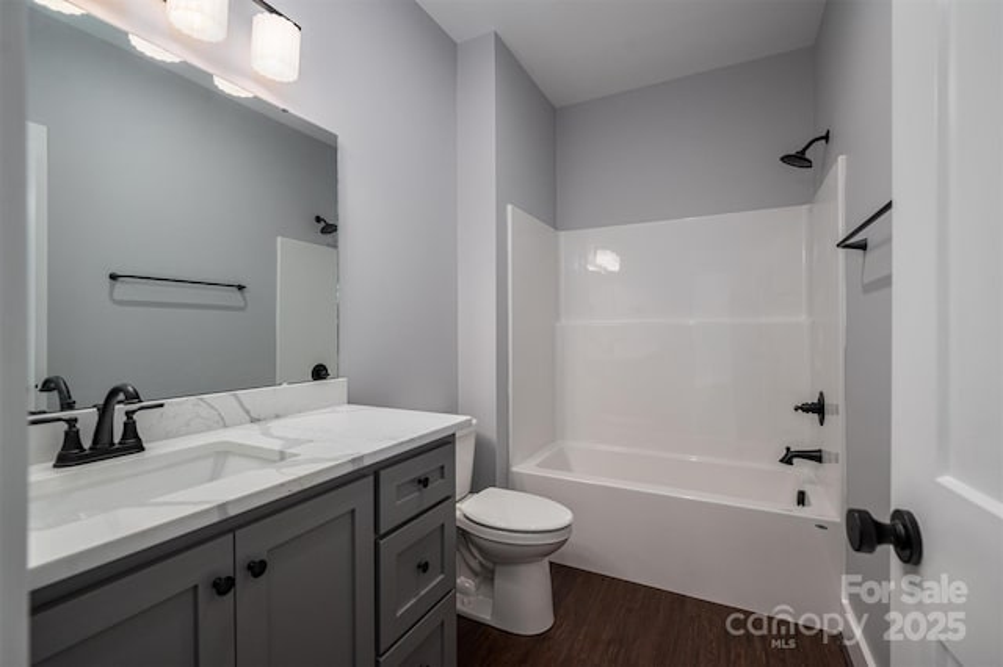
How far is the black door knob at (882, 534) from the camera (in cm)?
56.8
